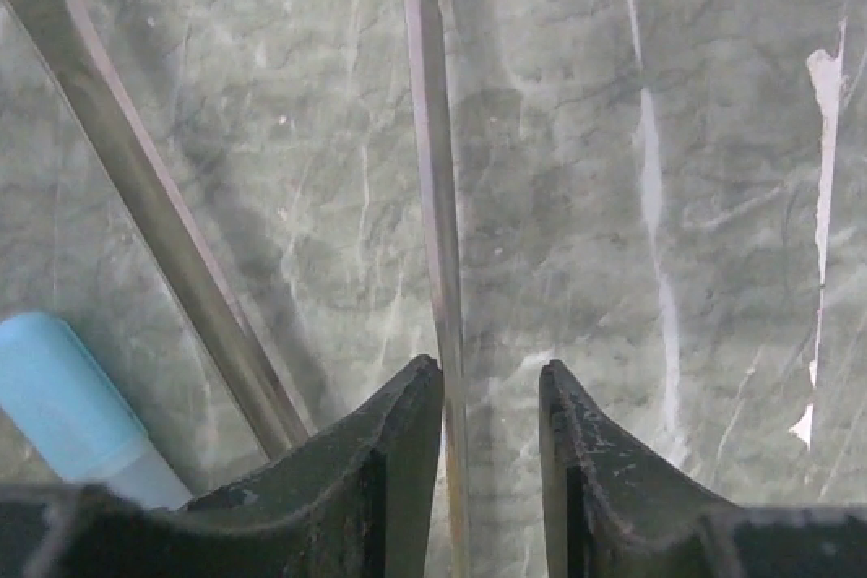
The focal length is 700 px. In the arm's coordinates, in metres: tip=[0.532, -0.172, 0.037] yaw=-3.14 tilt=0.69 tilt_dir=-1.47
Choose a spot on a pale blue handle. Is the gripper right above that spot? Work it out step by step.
Pale blue handle: pixel (67, 405)
Where the gripper would land: (501, 336)
Gap right in the picture: about -0.108 m
Gap up in the picture: about -0.019 m
Picture right, in the arm's axes = (cos(yaw), sin(yaw)) = (cos(-3.14), sin(-3.14)) = (-1.000, -0.002)
Picture up, in the arm's axes = (-sin(yaw), cos(yaw)) = (0.002, -1.000)
Move = gap right * picture right + gap up * picture up = -0.108 * (-1.000, -0.002) + (-0.019) * (0.002, -1.000) = (0.108, 0.019) m
Target = tip + move = (0.532, -0.172) + (0.108, 0.019) = (0.640, -0.153) m
Length of the move = sqrt(0.108^2 + 0.019^2) = 0.110 m
Lined up (within 0.02 m)? 0.110 >= 0.02, so no
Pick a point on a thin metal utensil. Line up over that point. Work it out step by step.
Thin metal utensil: pixel (435, 185)
Where the gripper would land: (501, 336)
Gap right in the picture: about -0.015 m
Gap up in the picture: about 0.037 m
Picture right, in the arm's axes = (cos(yaw), sin(yaw)) = (cos(-3.14), sin(-3.14)) = (-1.000, -0.002)
Picture up, in the arm's axes = (-sin(yaw), cos(yaw)) = (0.002, -1.000)
Move = gap right * picture right + gap up * picture up = -0.015 * (-1.000, -0.002) + 0.037 * (0.002, -1.000) = (0.015, -0.037) m
Target = tip + move = (0.532, -0.172) + (0.015, -0.037) = (0.547, -0.209) m
Length of the move = sqrt(0.015^2 + (-0.037)^2) = 0.040 m
Already lined up (within 0.02 m)? 0.040 >= 0.02, so no
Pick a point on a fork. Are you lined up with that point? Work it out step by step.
Fork: pixel (124, 185)
Where the gripper would land: (501, 336)
Gap right in the picture: about -0.095 m
Gap up in the picture: about 0.035 m
Picture right, in the arm's axes = (cos(yaw), sin(yaw)) = (cos(-3.14), sin(-3.14)) = (-1.000, -0.002)
Picture up, in the arm's axes = (-sin(yaw), cos(yaw)) = (0.002, -1.000)
Move = gap right * picture right + gap up * picture up = -0.095 * (-1.000, -0.002) + 0.035 * (0.002, -1.000) = (0.095, -0.035) m
Target = tip + move = (0.532, -0.172) + (0.095, -0.035) = (0.627, -0.207) m
Length of the move = sqrt(0.095^2 + (-0.035)^2) = 0.101 m
Lined up (within 0.02 m)? 0.101 >= 0.02, so no
